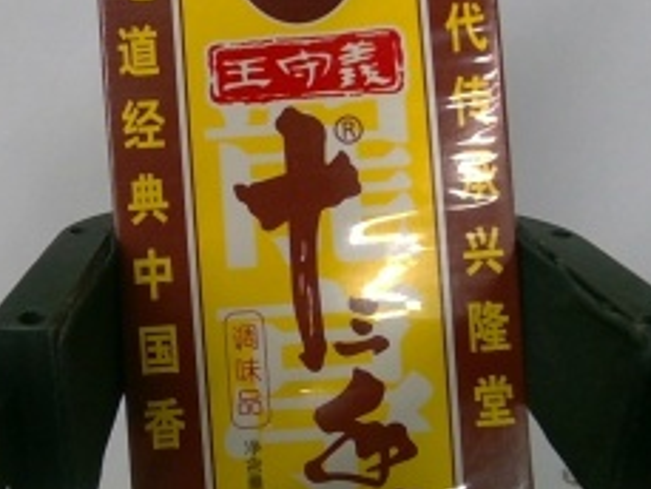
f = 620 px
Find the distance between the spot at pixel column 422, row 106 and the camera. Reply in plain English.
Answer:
82 mm from the camera.
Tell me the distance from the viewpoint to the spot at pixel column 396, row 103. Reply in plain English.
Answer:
Depth: 81 mm.
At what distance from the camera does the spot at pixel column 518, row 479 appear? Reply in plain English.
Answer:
Its depth is about 86 mm.
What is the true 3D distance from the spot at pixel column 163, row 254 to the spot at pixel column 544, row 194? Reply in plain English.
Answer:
Around 137 mm.
